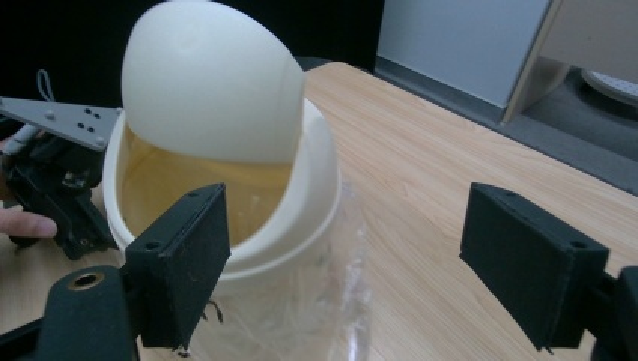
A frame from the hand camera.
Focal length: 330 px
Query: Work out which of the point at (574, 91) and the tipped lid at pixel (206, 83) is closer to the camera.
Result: the tipped lid at pixel (206, 83)
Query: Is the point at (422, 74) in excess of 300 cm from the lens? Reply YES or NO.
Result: NO
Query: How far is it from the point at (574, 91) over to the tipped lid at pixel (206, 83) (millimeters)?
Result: 2139 mm
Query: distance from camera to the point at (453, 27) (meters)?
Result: 1.459 m
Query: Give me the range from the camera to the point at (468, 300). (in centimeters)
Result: 28.0 cm
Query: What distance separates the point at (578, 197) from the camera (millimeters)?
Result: 364 mm
